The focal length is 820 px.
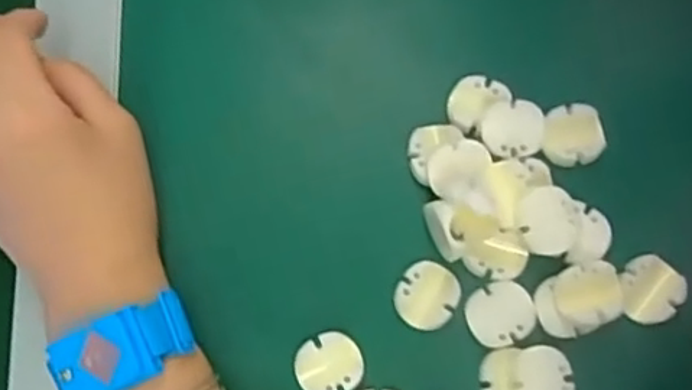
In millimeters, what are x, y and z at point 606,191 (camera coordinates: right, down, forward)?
(121, -2, 387)

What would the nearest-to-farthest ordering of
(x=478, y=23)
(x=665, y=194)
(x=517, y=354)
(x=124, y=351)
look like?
(x=124, y=351), (x=517, y=354), (x=665, y=194), (x=478, y=23)

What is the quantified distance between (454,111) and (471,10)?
0.08m

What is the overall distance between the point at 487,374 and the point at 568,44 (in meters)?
0.17

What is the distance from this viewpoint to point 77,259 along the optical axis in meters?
0.30

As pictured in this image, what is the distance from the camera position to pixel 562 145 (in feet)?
1.18

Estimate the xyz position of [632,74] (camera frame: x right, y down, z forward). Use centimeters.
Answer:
(13.6, -5.7, 39.3)

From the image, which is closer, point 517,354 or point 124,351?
point 124,351

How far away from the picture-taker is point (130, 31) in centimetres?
41.9

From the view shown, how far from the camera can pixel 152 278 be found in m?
0.31

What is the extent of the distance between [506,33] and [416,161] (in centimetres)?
9.9

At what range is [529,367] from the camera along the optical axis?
33.8cm

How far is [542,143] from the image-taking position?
0.36 meters

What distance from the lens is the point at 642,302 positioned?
1.136 ft

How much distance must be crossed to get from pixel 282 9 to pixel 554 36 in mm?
140

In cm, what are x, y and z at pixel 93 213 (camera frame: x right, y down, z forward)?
(-9.3, 0.7, 30.1)

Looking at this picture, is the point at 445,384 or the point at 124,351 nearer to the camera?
the point at 124,351

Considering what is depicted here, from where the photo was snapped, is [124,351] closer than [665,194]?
Yes

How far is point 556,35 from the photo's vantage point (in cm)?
40.7

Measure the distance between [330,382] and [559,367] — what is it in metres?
0.09

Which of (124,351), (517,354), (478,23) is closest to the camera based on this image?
(124,351)

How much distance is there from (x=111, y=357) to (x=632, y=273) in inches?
8.36

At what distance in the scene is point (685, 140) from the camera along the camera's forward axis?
379 mm
